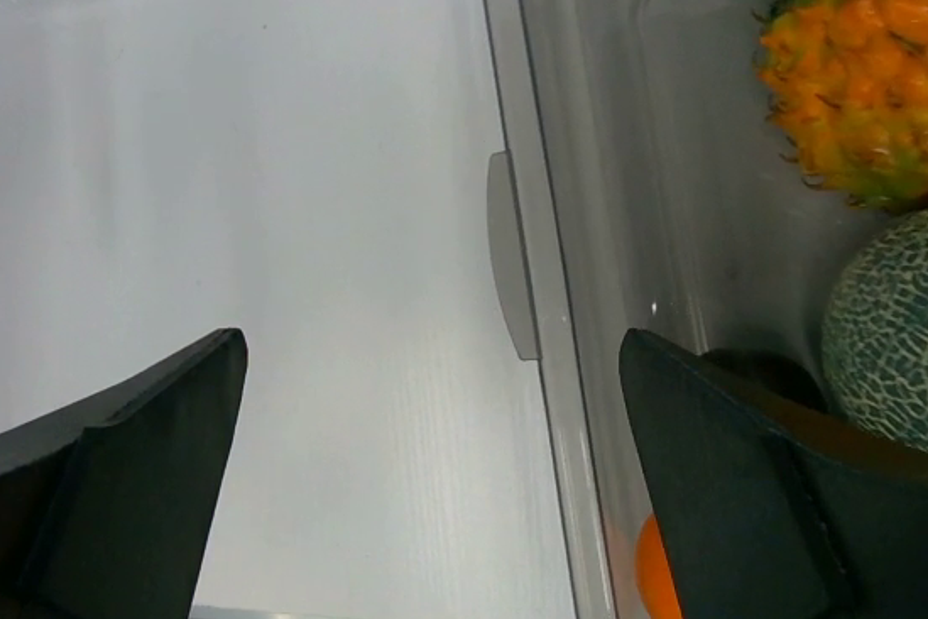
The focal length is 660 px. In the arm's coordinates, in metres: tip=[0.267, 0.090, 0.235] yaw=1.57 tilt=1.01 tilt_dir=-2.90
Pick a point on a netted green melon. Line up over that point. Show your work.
Netted green melon: pixel (898, 313)
Spot straight below the gripper: (553, 332)
Offset right in the image ≈ 0.119 m
Offset up in the image ≈ 0.005 m
Image right, in the arm's axes = (cos(yaw), sin(yaw)) = (cos(1.57), sin(1.57)) = (0.001, 1.000)
Image up, in the arm's axes = (-sin(yaw), cos(yaw)) = (-1.000, 0.001)
Move = offset right * image right + offset up * image up = 0.119 * (0.001, 1.000) + 0.005 * (-1.000, 0.001) = (-0.005, 0.119) m
New position = tip + move = (0.267, 0.090) + (-0.005, 0.119) = (0.262, 0.209) m
Distance to move = sqrt((-0.005)^2 + 0.119^2) = 0.119 m
Lined up already (within 0.02 m)? 0.119 >= 0.02, so no
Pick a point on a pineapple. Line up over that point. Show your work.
Pineapple: pixel (864, 68)
Spot straight below the gripper: (553, 332)
Offset right in the image ≈ 0.117 m
Offset up in the image ≈ 0.092 m
Image right, in the arm's axes = (cos(yaw), sin(yaw)) = (cos(1.57), sin(1.57)) = (0.001, 1.000)
Image up, in the arm's axes = (-sin(yaw), cos(yaw)) = (-1.000, 0.001)
Move = offset right * image right + offset up * image up = 0.117 * (0.001, 1.000) + 0.092 * (-1.000, 0.001) = (-0.092, 0.117) m
New position = tip + move = (0.267, 0.090) + (-0.092, 0.117) = (0.175, 0.207) m
Distance to move = sqrt((-0.092)^2 + 0.117^2) = 0.149 m
Lined up already (within 0.02 m)? 0.149 >= 0.02, so no
